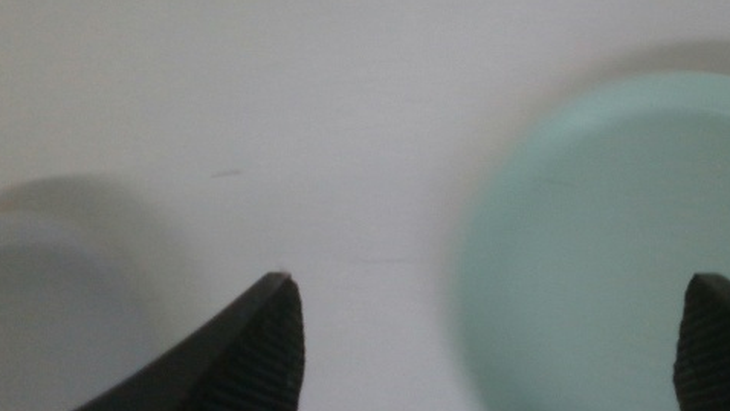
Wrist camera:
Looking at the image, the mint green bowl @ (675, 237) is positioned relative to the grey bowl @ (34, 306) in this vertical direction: up.
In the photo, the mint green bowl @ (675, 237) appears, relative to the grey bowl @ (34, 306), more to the right.
